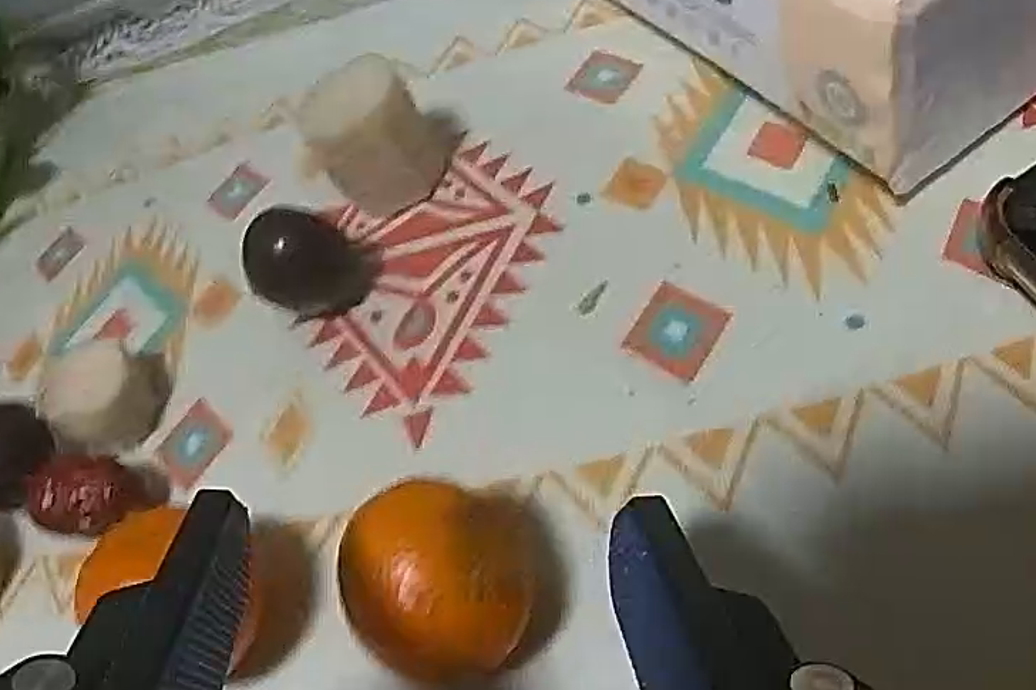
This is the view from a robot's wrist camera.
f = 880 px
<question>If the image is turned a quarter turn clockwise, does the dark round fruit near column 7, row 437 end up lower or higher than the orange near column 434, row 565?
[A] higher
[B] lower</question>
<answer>[A]</answer>
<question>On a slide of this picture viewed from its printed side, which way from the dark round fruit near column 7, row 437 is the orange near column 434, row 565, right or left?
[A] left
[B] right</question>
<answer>[B]</answer>
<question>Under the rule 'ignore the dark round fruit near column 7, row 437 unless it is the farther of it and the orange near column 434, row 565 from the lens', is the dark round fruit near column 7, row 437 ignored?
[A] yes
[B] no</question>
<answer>[B]</answer>
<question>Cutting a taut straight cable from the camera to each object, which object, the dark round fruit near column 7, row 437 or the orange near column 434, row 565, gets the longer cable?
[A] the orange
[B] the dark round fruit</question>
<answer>[B]</answer>
